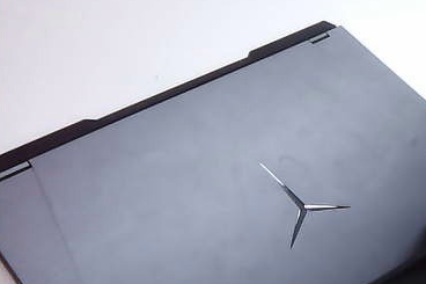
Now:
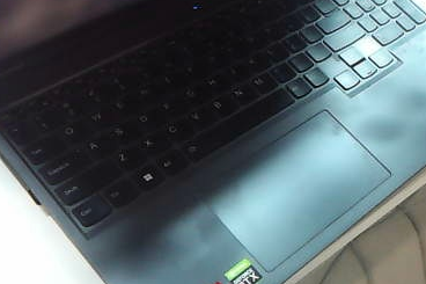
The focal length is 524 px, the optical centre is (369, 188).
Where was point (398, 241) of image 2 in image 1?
out of view
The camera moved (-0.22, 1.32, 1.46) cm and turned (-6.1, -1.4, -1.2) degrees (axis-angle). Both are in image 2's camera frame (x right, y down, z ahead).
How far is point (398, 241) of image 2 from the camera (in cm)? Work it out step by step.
Same point in image 1: out of view, so can't triangulate
Depth ~ 128.6 cm
